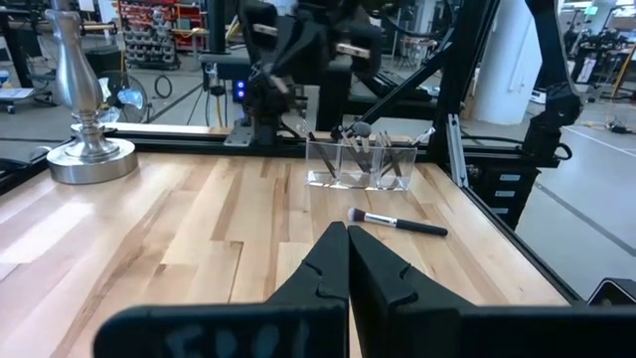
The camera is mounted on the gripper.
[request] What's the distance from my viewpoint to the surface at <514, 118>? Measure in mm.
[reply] 3789 millimetres
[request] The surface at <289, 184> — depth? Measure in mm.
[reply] 555 millimetres
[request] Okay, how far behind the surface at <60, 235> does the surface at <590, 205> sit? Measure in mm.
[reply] 2033 millimetres
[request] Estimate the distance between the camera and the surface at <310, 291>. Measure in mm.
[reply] 63 millimetres
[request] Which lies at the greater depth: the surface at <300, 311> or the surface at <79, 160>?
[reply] The surface at <79, 160>
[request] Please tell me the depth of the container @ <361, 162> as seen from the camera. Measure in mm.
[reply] 546 millimetres
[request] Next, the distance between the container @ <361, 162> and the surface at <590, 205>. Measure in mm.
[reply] 2745 millimetres
